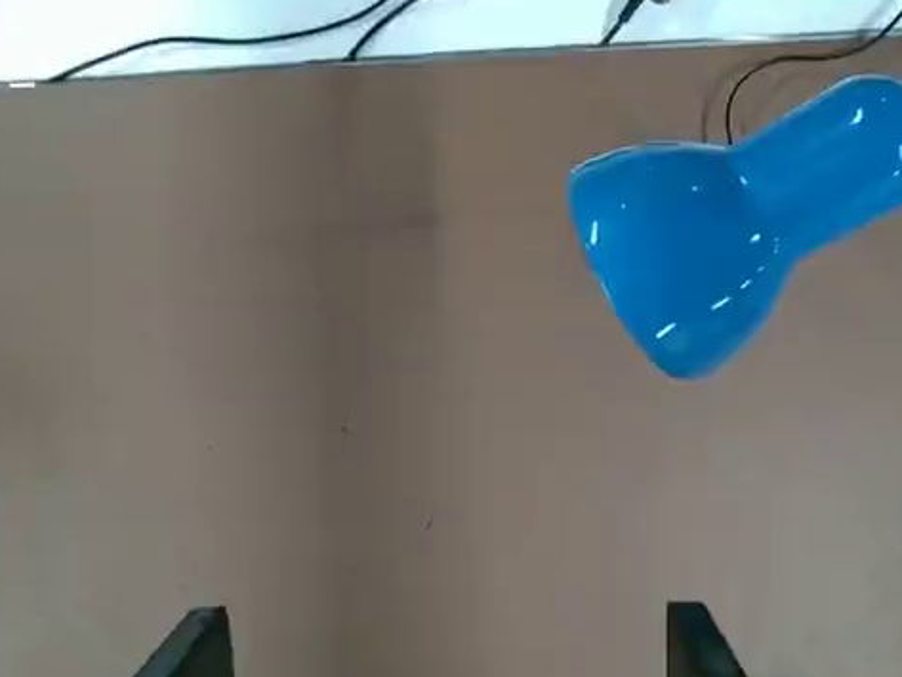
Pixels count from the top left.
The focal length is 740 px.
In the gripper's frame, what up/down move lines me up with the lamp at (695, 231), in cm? 8.5 centimetres up.
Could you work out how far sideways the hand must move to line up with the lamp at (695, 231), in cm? 8.5 centimetres right.
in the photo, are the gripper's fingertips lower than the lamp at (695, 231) Yes.
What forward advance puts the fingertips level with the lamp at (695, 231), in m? ~0.143 metres.
